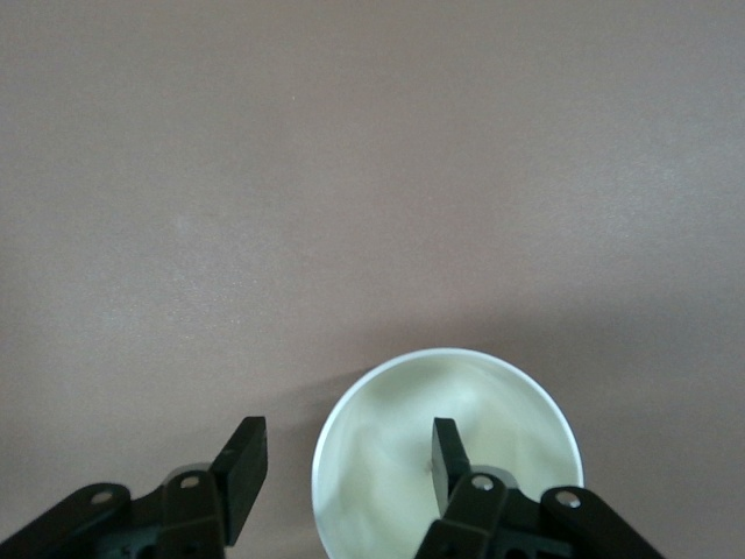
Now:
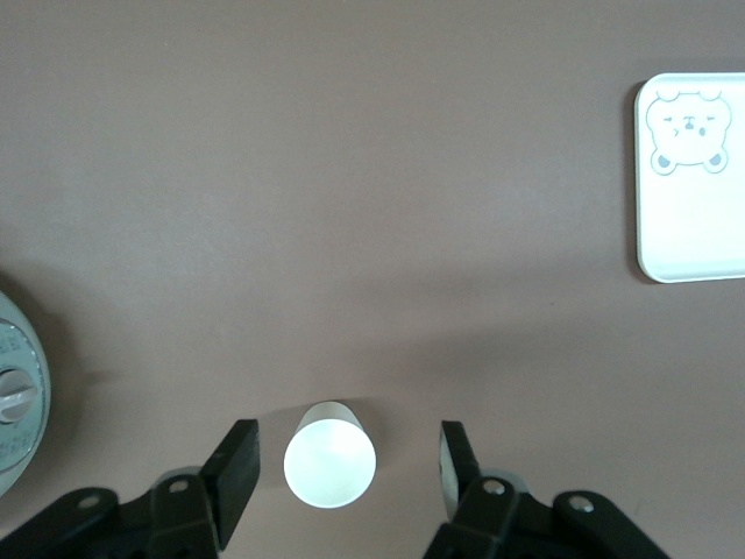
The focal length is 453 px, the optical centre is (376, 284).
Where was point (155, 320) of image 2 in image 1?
[53, 215]
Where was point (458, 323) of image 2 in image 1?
[672, 170]
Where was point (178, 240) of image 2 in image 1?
[92, 56]
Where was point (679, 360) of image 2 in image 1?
out of view
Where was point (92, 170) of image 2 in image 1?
out of view
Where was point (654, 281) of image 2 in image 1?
out of view
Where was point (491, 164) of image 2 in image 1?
out of view
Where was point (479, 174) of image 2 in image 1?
out of view
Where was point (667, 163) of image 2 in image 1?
out of view
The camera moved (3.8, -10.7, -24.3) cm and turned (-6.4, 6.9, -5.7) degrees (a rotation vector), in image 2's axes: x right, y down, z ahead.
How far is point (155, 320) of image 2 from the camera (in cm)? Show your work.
Same point in image 1: (53, 215)
Lens distortion: small
With the camera's turn undone = (53, 215) rotated by (6.4, -6.9, 5.7) degrees = (-36, 113)
Shift in y = 113 − 320 = -207 px
Pixels from centre = 113 − 284 = -171 px
Depth = (focal length × move down − pixels from centre × move ahead) ÷ shift = (453 × (-10.7) − (-171) × (-24.3)) ÷ (-207) = (-4847.1 − 4155.3) ÷ (-207) = -9002.4 ÷ (-207) = 43.5 cm
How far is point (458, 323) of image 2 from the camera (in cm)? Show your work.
Same point in image 1: (672, 170)
Lens distortion: small
With the camera's turn undone = (672, 170) rotated by (6.4, -6.9, 5.7) degrees = (619, 151)
Shift in y = 151 − 323 = -172 px
Pixels from centre = 151 − 284 = -133 px
Depth = (focal length × move down − pixels from centre × move ahead) ÷ shift = (453 × (-10.7) − (-133) × (-24.3)) ÷ (-172) = (-4847.1 − 3231.9) ÷ (-172) = -8079 ÷ (-172) = 47.0 cm
